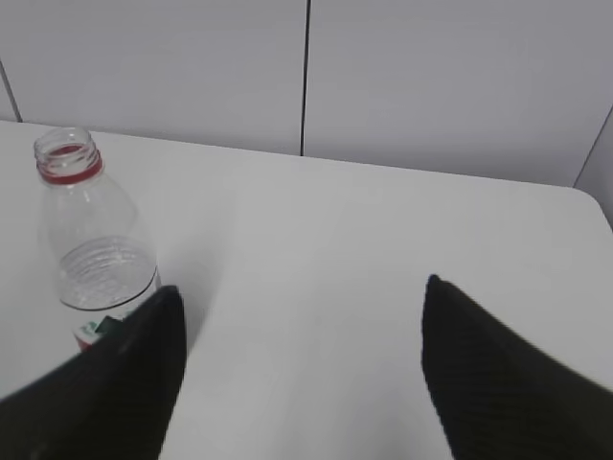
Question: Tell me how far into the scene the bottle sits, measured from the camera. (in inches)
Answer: 10.4

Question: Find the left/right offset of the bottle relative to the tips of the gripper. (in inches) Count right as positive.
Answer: -4.5

